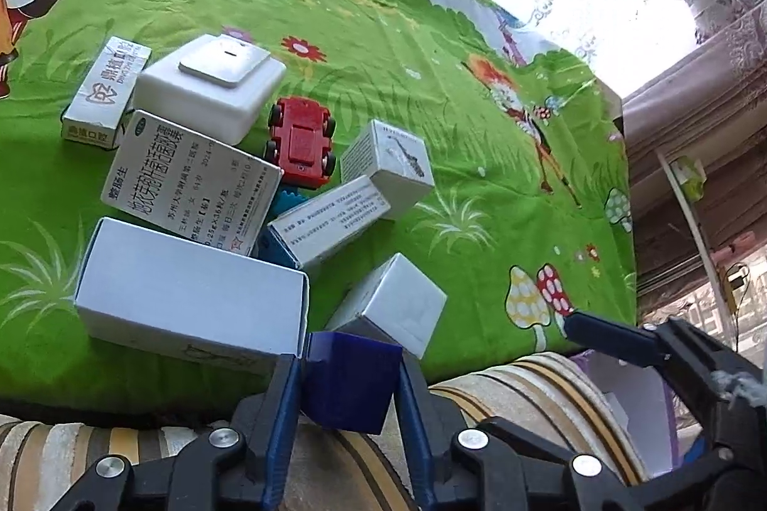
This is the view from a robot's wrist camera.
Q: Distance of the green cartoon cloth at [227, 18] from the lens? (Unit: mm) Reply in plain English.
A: The green cartoon cloth at [227, 18] appears at a camera distance of 260 millimeters.
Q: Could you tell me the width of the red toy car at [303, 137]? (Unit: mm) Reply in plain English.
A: The red toy car at [303, 137] has a width of 33 millimeters.
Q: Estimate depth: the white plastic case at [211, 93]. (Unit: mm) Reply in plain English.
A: Along the camera's viewing axis, the white plastic case at [211, 93] is 158 millimeters out.
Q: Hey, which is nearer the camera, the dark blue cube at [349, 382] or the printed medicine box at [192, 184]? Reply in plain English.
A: For the dark blue cube at [349, 382] versus the printed medicine box at [192, 184], closer to the camera is the dark blue cube.
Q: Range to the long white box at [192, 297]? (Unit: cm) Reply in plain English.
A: The camera sees the long white box at [192, 297] at a depth of 12.5 centimeters.
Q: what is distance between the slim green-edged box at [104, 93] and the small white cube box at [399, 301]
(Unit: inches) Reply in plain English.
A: distance from the slim green-edged box at [104, 93] to the small white cube box at [399, 301] is roughly 7.2 inches
